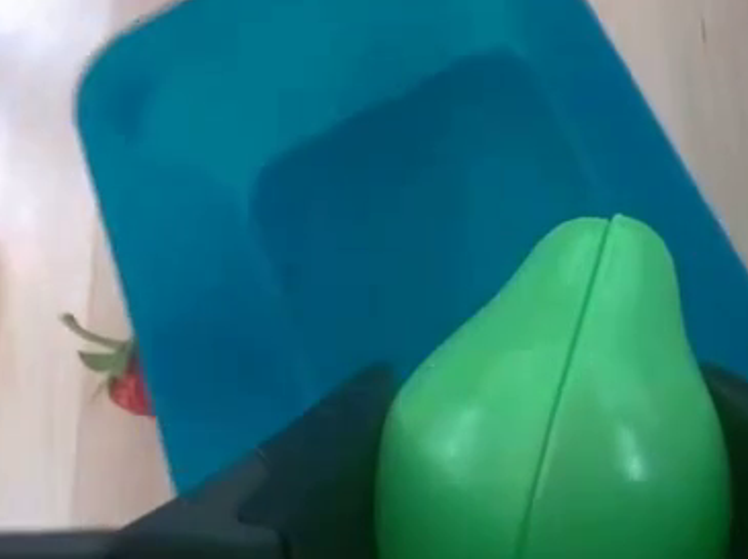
Which of the two gets the smaller horizontal pixel coordinate, the blue tupperware or the green pear?
Answer:
the blue tupperware
Should the photographer's focus distance for the green pear be set nearer or farther compared with that for the strawberry at <113, 363>?
Answer:
nearer
Someone sees this photo directly on a screen. Which half, left or right, should they look at to find the green pear?
Answer:
right
To put the strawberry at <113, 363> on the opposite side of the blue tupperware in the camera's view, should it be moved left or right?
Answer:
right
Is the strawberry at <113, 363> lost if only the left half of the frame is kept?
Answer:
no
